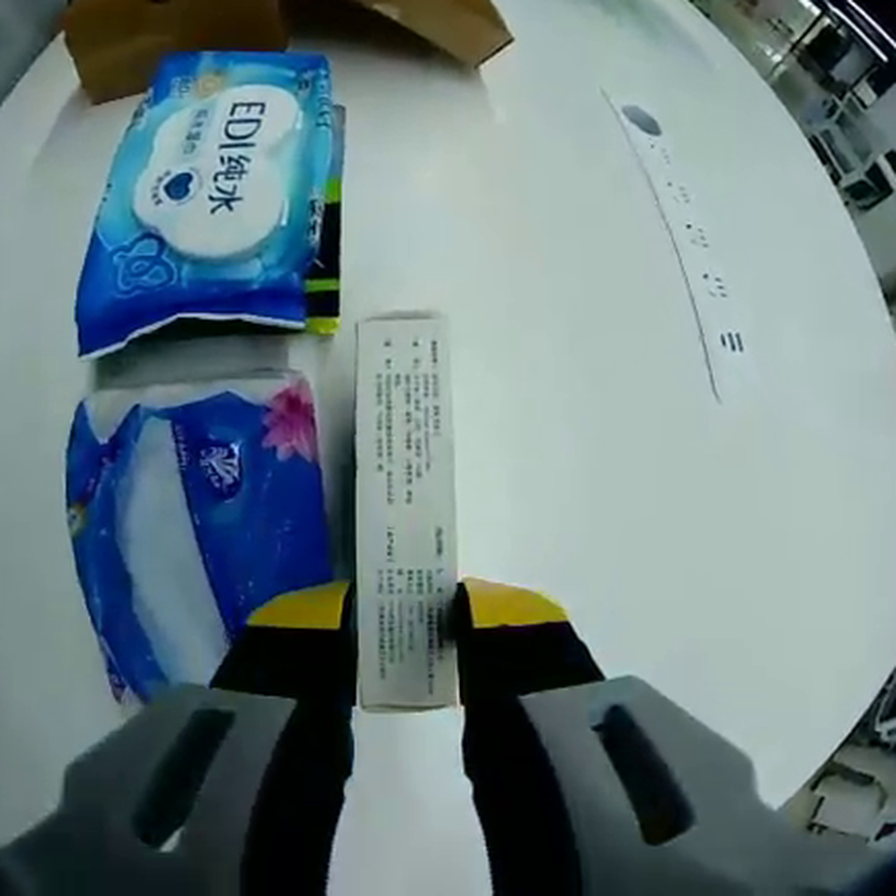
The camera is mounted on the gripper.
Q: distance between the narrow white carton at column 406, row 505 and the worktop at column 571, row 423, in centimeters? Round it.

About 11 cm.

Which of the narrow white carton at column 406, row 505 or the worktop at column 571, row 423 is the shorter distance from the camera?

The narrow white carton is closest.

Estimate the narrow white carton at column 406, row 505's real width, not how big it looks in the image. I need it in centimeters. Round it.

3 cm

